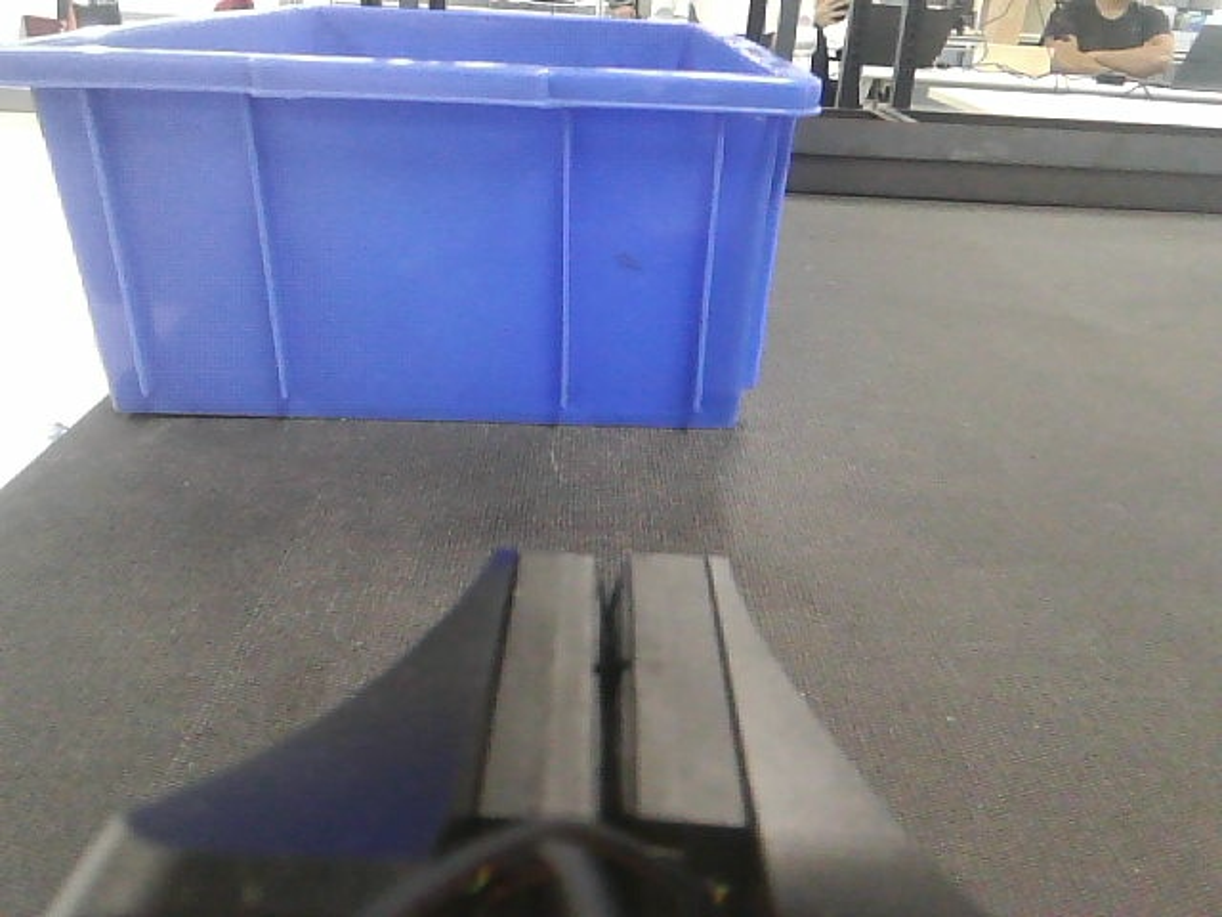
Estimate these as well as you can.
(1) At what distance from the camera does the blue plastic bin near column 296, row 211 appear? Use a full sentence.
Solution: In camera coordinates, the blue plastic bin near column 296, row 211 has a depth of 412 mm.
